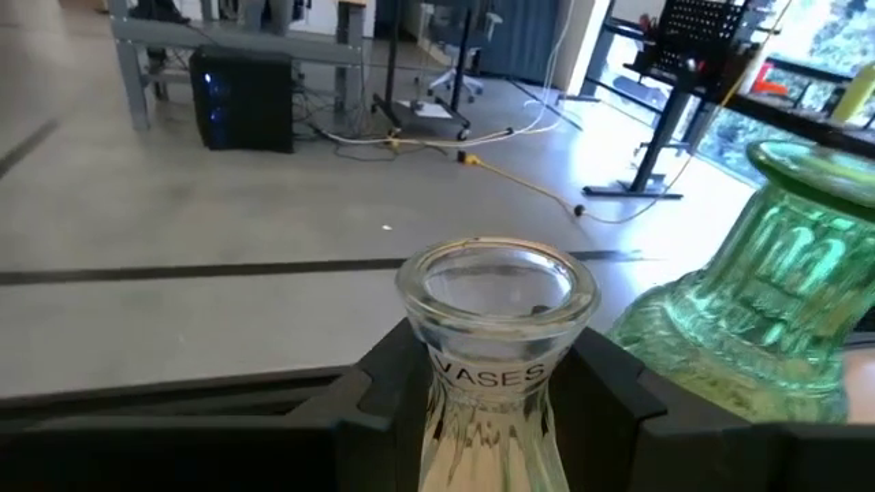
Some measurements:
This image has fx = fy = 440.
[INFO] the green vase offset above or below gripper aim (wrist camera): Down 0.6cm.
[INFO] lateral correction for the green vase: Right.
